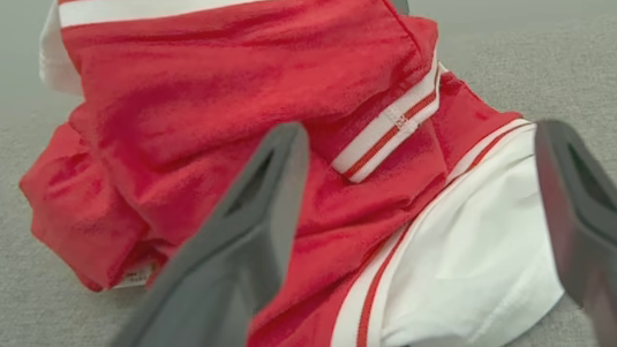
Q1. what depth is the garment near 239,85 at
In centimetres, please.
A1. 22.4 cm.

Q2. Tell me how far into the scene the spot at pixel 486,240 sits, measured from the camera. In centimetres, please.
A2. 23.1 cm.

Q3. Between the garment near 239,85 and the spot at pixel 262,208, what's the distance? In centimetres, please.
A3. 14.0 cm.

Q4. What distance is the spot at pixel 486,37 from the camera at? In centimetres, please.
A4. 42.2 cm.

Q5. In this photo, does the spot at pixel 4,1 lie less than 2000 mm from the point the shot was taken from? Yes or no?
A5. Yes.

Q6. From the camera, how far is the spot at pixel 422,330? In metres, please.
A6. 0.200 m.

